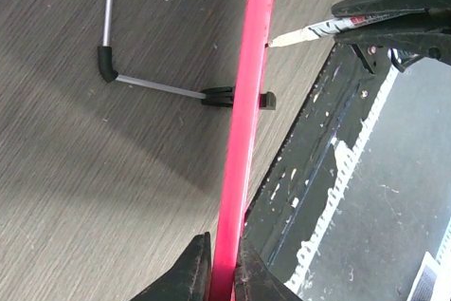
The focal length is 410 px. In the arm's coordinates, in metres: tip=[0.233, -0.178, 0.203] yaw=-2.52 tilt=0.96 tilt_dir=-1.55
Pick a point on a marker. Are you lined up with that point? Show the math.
Marker: pixel (333, 27)
Going straight down, the gripper lands at: (56, 194)
Error right in the image: about 0.156 m
Error up in the image: about 0.116 m
Image right, in the arm's axes = (cos(yaw), sin(yaw)) = (cos(-2.52), sin(-2.52)) = (-0.813, -0.582)
Image up, in the arm's axes = (-sin(yaw), cos(yaw)) = (0.582, -0.813)
Move = error right * image right + error up * image up = 0.156 * (-0.813, -0.582) + 0.116 * (0.582, -0.813) = (-0.059, -0.185) m
Target = tip + move = (0.233, -0.178) + (-0.059, -0.185) = (0.174, -0.363) m
Distance to move = sqrt((-0.059)^2 + (-0.185)^2) = 0.194 m
Lined up (within 0.02 m)? 0.194 >= 0.02, so no
